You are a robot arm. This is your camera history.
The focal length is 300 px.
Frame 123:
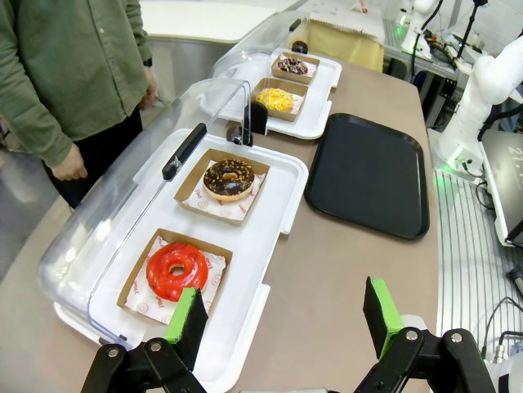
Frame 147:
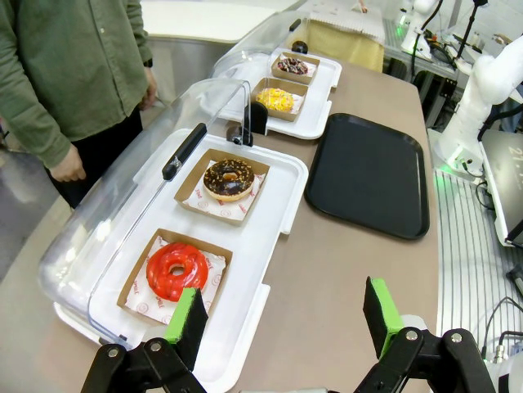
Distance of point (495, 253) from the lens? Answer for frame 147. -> Approx. 65.7 cm
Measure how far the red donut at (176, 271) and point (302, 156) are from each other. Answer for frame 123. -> Approx. 36.7 cm
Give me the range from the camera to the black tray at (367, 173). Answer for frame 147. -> Approx. 62.3 cm
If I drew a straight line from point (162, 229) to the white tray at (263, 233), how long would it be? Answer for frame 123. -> Approx. 17.0 cm
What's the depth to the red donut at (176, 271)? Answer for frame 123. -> Approx. 42.2 cm
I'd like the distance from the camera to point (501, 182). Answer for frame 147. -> Approx. 70.9 cm
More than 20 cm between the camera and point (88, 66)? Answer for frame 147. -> Yes
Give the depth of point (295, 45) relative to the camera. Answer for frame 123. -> Approx. 89.7 cm
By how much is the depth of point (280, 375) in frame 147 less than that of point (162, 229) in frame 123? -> 9.3 cm
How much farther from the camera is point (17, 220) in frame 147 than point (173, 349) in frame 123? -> 122.4 cm
